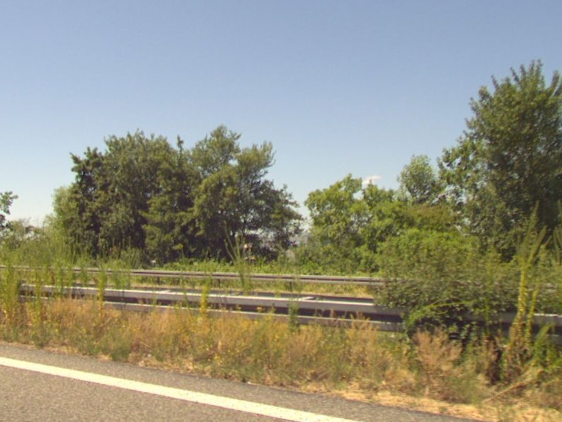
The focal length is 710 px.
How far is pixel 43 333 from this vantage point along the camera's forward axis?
11.1 m

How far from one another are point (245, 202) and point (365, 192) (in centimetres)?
704

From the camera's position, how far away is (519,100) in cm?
2809

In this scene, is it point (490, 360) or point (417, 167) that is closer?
point (490, 360)

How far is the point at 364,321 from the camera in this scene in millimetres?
8182

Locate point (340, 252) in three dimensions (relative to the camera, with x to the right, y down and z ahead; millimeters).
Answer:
(2807, 2009, 35765)

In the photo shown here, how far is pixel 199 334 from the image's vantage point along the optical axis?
9204 millimetres

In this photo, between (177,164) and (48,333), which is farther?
(177,164)

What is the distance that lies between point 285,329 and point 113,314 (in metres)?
3.04

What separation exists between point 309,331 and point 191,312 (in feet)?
5.89

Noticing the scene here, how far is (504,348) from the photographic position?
730 centimetres

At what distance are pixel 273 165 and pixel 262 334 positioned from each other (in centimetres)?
3268

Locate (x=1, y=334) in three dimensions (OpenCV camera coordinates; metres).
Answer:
(-4.46, 1.91, 10.81)

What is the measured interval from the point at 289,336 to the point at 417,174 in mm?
32372

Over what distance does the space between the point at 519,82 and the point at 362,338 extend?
23810 mm

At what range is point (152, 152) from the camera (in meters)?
42.2

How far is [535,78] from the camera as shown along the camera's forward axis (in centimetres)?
2800

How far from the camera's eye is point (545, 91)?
28.9 metres

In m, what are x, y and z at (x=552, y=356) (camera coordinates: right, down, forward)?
(2.51, 1.33, 7.00)

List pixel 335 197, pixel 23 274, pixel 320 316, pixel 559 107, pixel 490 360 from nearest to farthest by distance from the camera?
1. pixel 490 360
2. pixel 320 316
3. pixel 23 274
4. pixel 559 107
5. pixel 335 197

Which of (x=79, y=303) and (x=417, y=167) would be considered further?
(x=417, y=167)

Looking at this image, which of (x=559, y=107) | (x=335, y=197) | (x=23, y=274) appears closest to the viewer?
(x=23, y=274)

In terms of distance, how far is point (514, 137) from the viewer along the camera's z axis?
1111 inches
